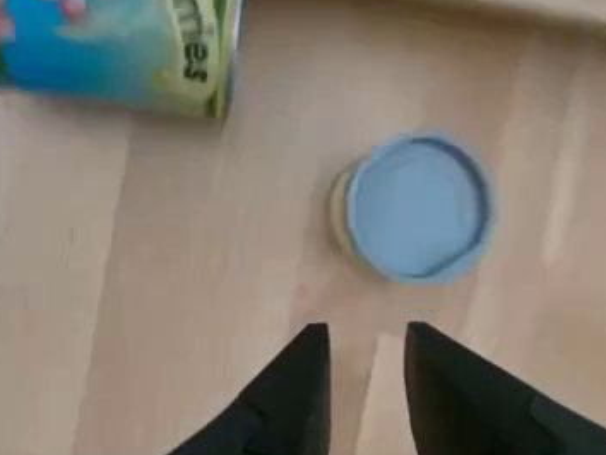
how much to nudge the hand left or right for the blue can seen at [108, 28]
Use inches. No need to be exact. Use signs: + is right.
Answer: -4
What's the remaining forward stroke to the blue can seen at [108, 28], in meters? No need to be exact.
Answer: 0.13
